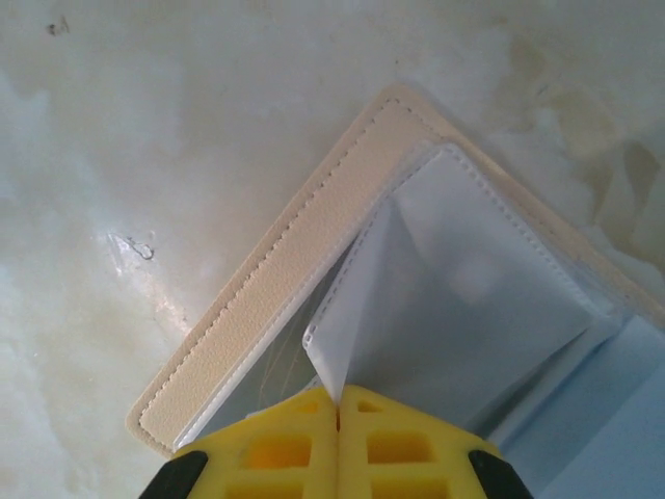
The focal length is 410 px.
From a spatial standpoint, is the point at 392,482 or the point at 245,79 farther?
the point at 245,79

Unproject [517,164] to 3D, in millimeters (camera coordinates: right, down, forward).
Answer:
(44, -21, 96)

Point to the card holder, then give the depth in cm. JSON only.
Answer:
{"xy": [281, 281], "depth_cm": 10.1}

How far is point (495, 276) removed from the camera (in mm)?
93

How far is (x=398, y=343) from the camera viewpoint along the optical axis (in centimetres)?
9.3

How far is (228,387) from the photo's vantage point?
103mm

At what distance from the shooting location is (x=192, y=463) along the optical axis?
0.060 metres

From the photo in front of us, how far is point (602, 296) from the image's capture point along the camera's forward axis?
0.305 feet

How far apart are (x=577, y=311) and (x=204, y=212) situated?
0.091 m

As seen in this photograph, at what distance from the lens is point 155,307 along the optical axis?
10.3cm

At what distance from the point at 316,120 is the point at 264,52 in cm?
2.0

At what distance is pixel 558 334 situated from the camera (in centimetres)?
9.3

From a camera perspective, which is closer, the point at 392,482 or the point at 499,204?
the point at 392,482

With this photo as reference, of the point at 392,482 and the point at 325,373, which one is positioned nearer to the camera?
the point at 392,482

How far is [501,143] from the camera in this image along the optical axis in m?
0.096

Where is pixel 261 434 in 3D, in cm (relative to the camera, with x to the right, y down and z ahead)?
(-1.2, 3.1, 7.0)

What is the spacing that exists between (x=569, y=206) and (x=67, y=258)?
4.90 inches

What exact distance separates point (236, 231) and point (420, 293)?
0.153 ft
